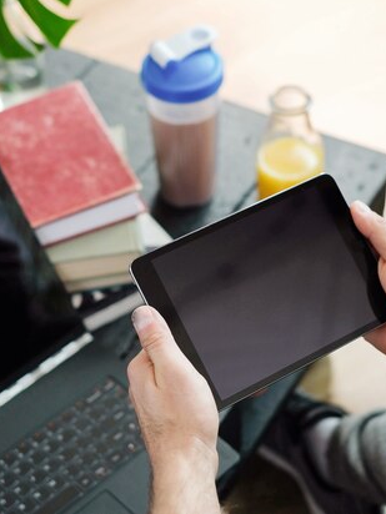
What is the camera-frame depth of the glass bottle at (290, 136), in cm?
97.4
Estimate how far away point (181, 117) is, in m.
0.89
